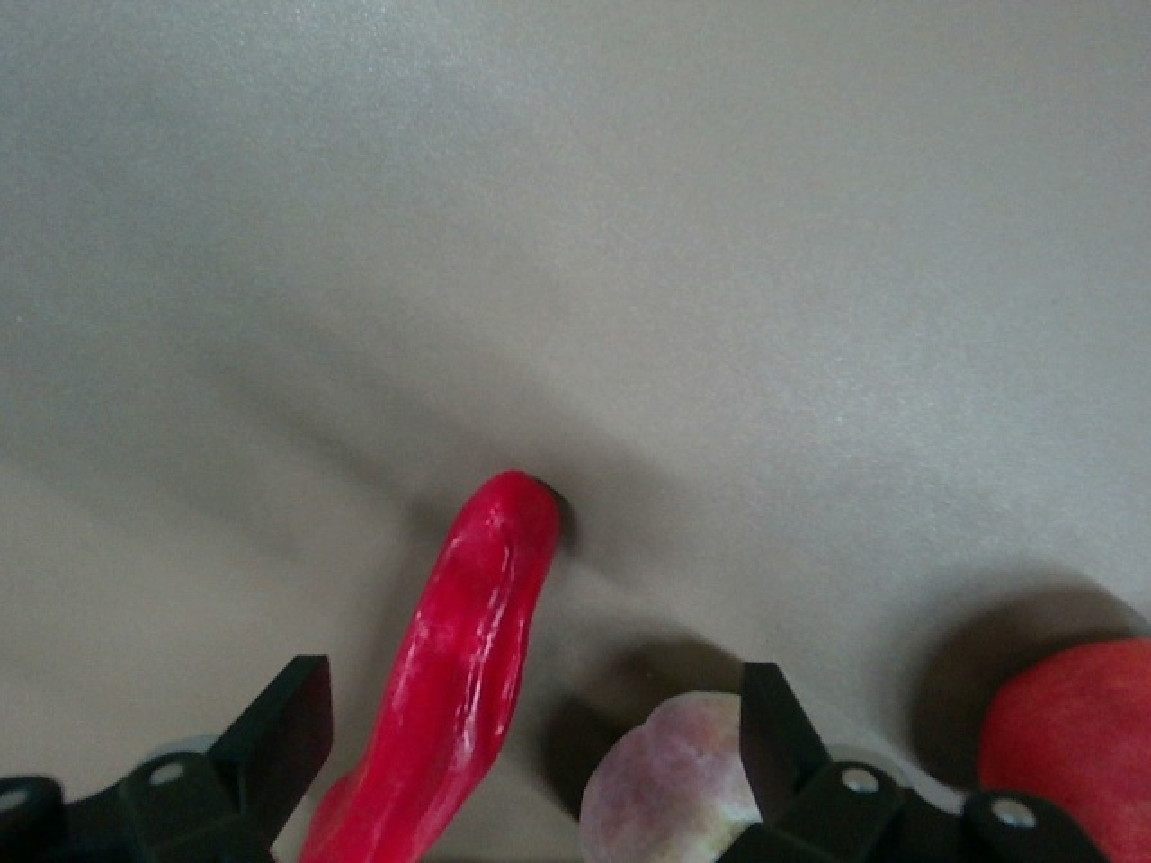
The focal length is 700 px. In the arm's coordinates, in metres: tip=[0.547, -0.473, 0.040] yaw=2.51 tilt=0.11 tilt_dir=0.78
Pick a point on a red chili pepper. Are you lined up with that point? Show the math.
Red chili pepper: at (459, 676)
Spot straight below the gripper: (549, 616)
Gap right in the image ≈ -0.021 m
Gap up in the image ≈ 0.001 m
Image right, in the arm's axes = (cos(yaw), sin(yaw)) = (cos(2.51), sin(2.51)) = (-0.807, 0.590)
Image up, in the arm's axes = (-sin(yaw), cos(yaw)) = (-0.590, -0.807)
Move = gap right × image right + gap up × image up = -0.021 × (-0.807, 0.590) + 0.001 × (-0.590, -0.807) = (0.016, -0.013) m
New position = tip + move = (0.547, -0.473) + (0.016, -0.013) = (0.563, -0.486) m
Distance to move = √(0.016² + (-0.013)²) = 0.021 m
Lined up (within 0.02 m)? 0.021 ≥ 0.02, so no
